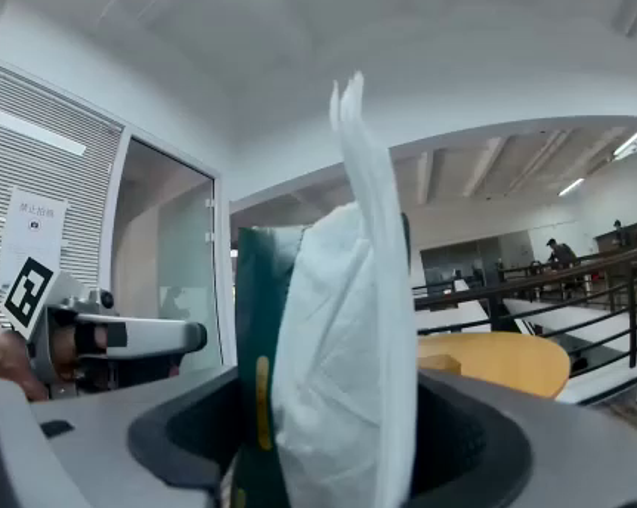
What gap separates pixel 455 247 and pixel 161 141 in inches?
246.15

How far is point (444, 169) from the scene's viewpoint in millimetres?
4284

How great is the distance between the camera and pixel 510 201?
4.720 meters

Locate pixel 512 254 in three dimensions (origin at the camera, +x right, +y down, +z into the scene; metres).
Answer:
(4.929, -0.017, 4.607)

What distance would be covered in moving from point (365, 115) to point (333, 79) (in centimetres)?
66.2

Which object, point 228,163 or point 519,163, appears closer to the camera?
point 228,163

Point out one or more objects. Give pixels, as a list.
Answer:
- green-and-white soft plastic packet (343,372)

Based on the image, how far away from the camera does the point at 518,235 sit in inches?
181.47

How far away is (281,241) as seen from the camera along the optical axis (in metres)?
0.081

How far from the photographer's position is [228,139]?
6.795 ft

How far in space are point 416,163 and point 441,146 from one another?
3100mm

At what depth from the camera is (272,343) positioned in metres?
0.075

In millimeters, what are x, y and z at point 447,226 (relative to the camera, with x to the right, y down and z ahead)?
(3374, -737, 5356)

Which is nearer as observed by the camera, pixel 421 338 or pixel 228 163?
pixel 421 338

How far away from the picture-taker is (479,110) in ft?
4.023

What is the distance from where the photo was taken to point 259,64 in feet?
6.395

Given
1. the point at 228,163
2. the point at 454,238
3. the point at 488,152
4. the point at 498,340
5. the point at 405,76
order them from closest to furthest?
the point at 498,340 → the point at 405,76 → the point at 228,163 → the point at 488,152 → the point at 454,238

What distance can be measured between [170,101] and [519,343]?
109.53 inches
